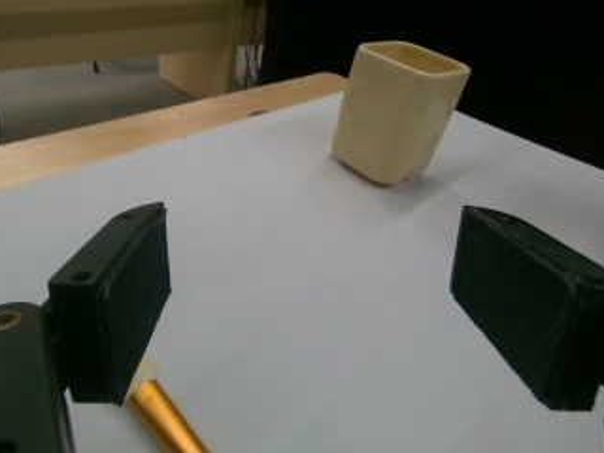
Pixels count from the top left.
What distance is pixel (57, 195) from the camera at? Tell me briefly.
Estimated at 11.7 inches.

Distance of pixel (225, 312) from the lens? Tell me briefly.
Maybe 9.7 inches.

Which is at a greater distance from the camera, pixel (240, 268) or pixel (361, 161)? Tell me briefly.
Pixel (361, 161) is deeper.

